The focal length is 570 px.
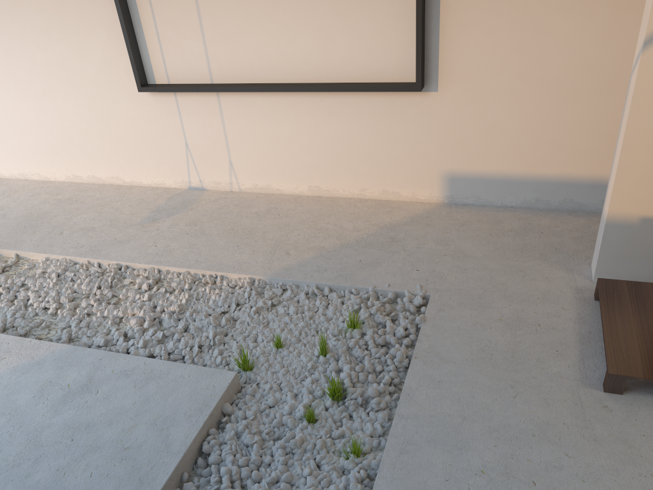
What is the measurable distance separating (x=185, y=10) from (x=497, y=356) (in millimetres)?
2849

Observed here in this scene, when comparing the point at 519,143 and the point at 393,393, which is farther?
the point at 519,143

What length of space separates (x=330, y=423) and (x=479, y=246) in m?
1.56

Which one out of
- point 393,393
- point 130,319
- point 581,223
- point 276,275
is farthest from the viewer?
point 581,223

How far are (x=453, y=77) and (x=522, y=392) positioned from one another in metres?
1.96

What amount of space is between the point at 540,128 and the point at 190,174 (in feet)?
8.14

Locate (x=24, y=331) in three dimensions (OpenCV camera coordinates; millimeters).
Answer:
(-1603, 459, 2995)

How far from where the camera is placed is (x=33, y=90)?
4.44 meters

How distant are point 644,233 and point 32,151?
14.7ft

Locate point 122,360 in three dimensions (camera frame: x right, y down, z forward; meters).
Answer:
(-0.94, 0.53, 2.58)

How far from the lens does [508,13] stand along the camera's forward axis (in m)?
3.20

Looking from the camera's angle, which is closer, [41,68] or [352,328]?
[352,328]

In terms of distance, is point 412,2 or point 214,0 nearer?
point 412,2

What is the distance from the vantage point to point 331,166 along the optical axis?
13.0ft

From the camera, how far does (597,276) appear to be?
2.88 metres

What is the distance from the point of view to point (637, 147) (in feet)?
8.33

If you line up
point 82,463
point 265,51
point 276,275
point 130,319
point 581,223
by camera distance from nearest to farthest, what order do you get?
point 82,463
point 130,319
point 276,275
point 581,223
point 265,51

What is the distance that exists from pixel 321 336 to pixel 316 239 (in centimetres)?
112

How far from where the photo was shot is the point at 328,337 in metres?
2.72

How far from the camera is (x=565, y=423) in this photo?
2110 millimetres

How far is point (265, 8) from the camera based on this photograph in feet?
11.7

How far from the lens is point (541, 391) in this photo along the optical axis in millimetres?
2266

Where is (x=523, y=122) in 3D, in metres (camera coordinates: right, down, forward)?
(1.16, -0.71, 3.44)
